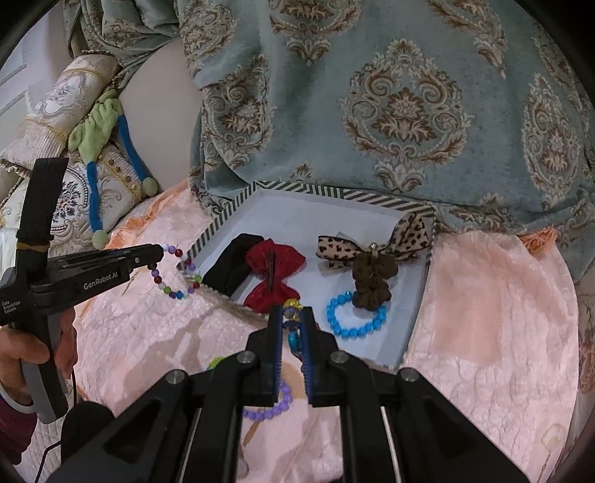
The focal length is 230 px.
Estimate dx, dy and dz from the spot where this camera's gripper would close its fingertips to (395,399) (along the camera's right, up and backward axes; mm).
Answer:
(35, -12, 70)

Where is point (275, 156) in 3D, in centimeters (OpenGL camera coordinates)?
(-2.3, 18.4, -40.4)

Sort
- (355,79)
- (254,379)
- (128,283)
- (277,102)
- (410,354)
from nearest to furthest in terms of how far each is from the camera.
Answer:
(254,379) → (410,354) → (355,79) → (277,102) → (128,283)

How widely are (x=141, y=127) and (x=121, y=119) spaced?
0.469ft

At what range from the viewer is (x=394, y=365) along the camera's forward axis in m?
0.19

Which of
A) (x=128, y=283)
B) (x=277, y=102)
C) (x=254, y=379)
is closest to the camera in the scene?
(x=254, y=379)

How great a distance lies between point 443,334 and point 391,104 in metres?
0.33

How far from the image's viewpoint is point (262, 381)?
0.231 feet

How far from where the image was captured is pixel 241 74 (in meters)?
0.33

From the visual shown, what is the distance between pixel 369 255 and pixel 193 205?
43.0 cm

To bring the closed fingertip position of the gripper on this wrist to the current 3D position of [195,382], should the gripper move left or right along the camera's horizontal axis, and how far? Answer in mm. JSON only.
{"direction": "left", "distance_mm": 34}

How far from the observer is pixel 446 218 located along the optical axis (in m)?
0.27

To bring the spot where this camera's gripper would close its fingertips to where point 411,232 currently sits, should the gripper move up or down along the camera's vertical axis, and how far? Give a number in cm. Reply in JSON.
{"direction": "up", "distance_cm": 6.2}

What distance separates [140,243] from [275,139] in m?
0.39

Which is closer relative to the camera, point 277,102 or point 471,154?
point 471,154

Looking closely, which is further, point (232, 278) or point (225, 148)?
point (225, 148)

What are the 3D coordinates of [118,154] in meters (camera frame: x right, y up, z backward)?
(-0.671, 0.395, -0.650)

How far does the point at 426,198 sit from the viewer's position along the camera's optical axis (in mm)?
301

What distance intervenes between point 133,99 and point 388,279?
0.91m

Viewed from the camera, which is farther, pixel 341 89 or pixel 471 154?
pixel 341 89

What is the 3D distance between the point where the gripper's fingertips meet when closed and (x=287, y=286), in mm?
151

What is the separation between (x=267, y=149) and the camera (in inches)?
15.75

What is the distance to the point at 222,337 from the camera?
0.854 feet

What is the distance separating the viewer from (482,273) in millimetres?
228

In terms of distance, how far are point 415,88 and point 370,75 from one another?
0.242 ft

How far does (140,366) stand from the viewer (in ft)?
0.79

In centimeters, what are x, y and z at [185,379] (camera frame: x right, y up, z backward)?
(-3.5, -4.2, -6.3)
